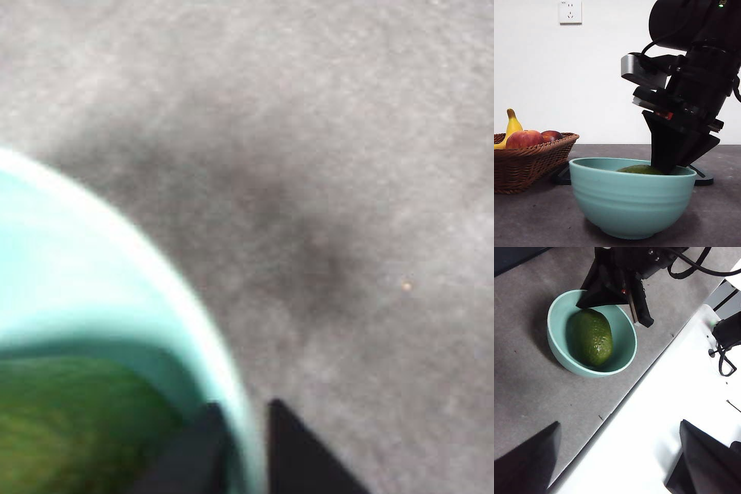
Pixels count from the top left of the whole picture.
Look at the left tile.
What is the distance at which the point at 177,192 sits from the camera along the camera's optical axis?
0.511ft

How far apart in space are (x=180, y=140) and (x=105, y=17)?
0.111 feet

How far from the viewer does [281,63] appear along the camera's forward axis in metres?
0.15

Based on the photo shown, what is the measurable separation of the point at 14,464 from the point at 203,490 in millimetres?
36

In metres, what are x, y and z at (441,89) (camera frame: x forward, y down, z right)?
(0.146, -0.033, 0.041)

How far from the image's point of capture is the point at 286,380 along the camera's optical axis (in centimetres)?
15.0

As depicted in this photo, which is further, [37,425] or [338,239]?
[338,239]

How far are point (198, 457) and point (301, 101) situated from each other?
84 millimetres

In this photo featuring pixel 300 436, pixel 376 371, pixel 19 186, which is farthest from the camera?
pixel 376 371

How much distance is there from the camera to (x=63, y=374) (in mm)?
127

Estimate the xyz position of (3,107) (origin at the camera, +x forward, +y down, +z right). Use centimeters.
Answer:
(16.3, -3.3, -5.8)

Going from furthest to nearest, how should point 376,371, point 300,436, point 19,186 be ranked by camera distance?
1. point 376,371
2. point 19,186
3. point 300,436

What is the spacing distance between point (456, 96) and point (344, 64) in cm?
2.5

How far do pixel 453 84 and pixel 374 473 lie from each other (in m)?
0.08

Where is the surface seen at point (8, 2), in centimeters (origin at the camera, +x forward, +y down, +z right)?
(16.4, -5.8, -5.6)

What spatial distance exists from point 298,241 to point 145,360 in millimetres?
42

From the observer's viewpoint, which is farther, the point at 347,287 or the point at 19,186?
the point at 347,287

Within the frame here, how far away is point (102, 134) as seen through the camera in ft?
0.52

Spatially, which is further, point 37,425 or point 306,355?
point 306,355

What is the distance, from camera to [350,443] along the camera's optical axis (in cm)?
14.8

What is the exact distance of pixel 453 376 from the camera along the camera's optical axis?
14.4 cm

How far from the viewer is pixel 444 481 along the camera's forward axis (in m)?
0.14

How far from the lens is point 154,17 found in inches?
6.20
